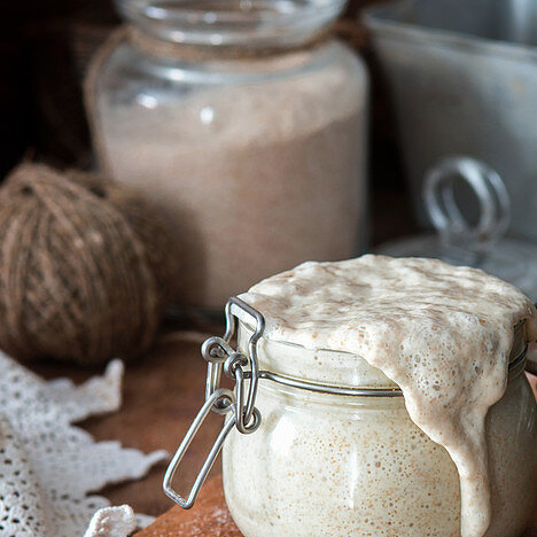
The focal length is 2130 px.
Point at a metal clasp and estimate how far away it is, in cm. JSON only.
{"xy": [223, 395], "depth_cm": 67.5}
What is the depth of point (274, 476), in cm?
66.4
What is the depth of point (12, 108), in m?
1.156
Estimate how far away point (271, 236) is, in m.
0.923
